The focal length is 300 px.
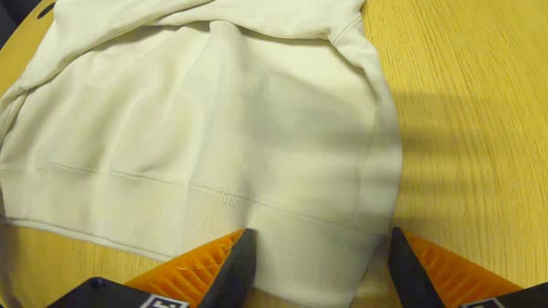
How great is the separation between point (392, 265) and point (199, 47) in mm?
234

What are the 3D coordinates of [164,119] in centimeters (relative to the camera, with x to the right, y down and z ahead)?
(-8.0, -2.6, 19.8)

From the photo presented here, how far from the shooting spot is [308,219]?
0.155m

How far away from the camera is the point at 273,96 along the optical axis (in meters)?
0.188

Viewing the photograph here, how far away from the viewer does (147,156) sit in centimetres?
18.7

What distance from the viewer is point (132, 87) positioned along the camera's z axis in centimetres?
21.4

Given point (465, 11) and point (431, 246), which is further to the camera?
point (465, 11)

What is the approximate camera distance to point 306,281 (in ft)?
0.471

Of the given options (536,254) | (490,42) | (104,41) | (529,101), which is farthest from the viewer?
(104,41)

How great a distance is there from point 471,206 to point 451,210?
0.55 inches

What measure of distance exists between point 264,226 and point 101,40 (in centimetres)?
28.2

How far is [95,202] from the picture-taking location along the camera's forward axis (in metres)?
0.184

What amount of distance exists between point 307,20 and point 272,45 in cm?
3.9

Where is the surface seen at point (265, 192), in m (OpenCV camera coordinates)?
(-0.005, 0.025, 0.165)

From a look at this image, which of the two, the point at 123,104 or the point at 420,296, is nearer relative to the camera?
the point at 420,296

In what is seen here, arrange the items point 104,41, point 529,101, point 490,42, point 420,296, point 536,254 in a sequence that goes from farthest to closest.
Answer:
point 104,41 > point 490,42 > point 529,101 > point 536,254 > point 420,296

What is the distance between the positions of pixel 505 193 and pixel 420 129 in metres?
0.076

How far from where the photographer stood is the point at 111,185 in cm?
18.5

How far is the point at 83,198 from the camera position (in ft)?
0.608

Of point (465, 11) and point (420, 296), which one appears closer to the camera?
point (420, 296)

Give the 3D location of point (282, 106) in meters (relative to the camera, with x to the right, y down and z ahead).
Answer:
(0.005, -0.035, 0.184)

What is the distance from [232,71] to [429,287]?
184mm

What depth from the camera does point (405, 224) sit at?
15.0 centimetres
